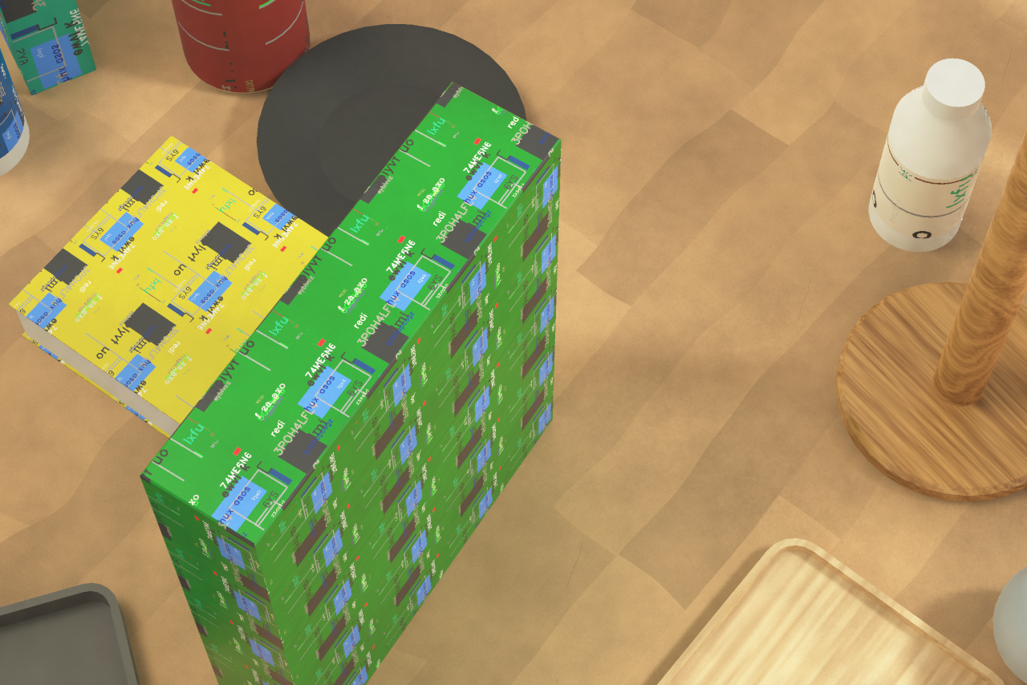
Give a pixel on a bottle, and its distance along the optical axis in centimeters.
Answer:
[931,159], 110.7 centimeters

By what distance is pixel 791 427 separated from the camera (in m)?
1.135

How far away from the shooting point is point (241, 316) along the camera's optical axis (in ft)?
3.697

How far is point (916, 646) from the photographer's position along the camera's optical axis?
1074 millimetres

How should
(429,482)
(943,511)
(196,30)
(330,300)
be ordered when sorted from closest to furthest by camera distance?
(330,300), (429,482), (943,511), (196,30)

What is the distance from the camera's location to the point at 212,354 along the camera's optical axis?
111.6cm

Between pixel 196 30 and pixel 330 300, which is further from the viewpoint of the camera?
pixel 196 30

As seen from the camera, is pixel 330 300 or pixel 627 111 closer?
pixel 330 300

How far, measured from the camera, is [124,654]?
1058mm

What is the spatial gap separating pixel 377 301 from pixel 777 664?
1.088ft

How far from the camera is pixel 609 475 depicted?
1122 mm

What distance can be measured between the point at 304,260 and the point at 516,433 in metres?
0.157

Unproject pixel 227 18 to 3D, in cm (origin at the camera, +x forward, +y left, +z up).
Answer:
(116.9, 15.7, 17.7)

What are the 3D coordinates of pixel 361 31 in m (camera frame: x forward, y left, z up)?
(1.237, 0.088, 0.180)

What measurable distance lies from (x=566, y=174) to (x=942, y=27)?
0.804ft

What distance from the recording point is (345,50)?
123.4cm

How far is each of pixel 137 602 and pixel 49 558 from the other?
5.3 centimetres

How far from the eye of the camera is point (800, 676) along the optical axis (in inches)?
41.98
